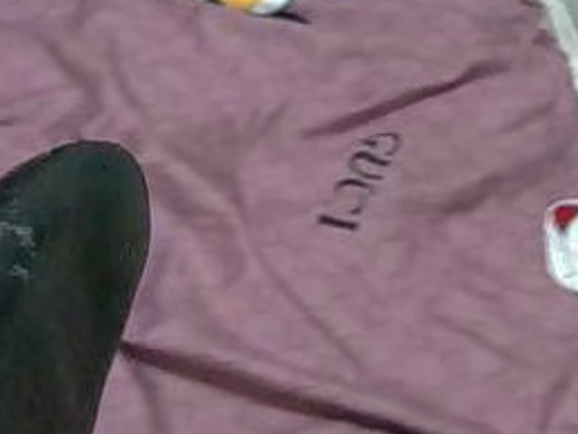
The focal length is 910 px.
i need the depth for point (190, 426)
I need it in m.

0.416

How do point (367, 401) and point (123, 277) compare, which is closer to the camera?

point (123, 277)

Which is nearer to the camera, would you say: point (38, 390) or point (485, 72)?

point (38, 390)

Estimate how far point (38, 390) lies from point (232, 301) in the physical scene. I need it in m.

0.379

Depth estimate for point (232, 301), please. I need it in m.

0.452

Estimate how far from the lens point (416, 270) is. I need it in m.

0.485

